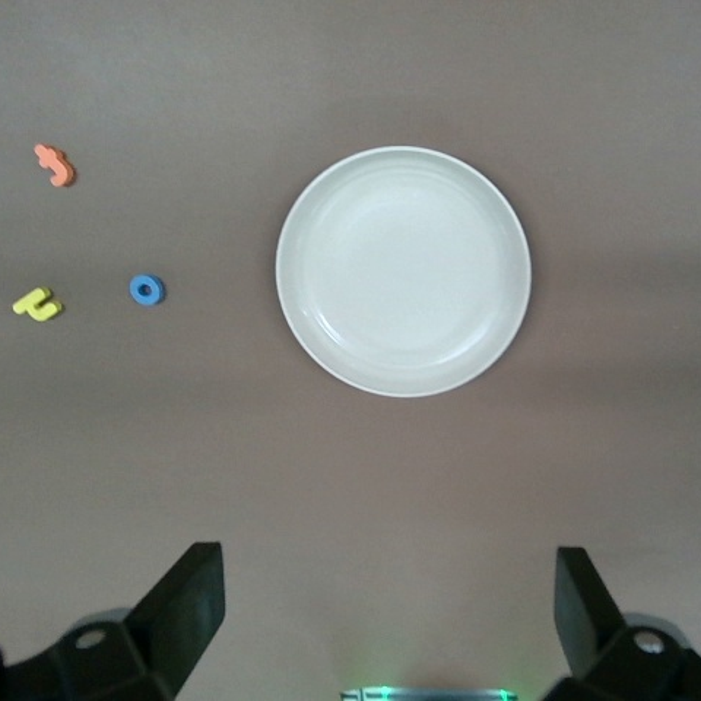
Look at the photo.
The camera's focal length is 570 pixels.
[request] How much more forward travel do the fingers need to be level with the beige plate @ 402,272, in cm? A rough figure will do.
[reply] about 31 cm
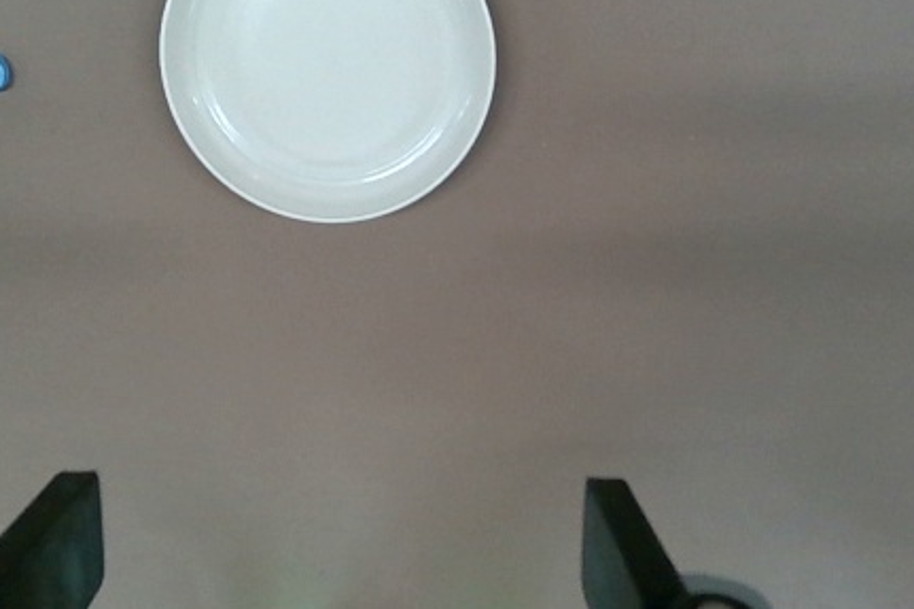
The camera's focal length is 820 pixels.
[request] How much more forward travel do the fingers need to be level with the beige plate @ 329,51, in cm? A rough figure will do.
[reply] about 35 cm
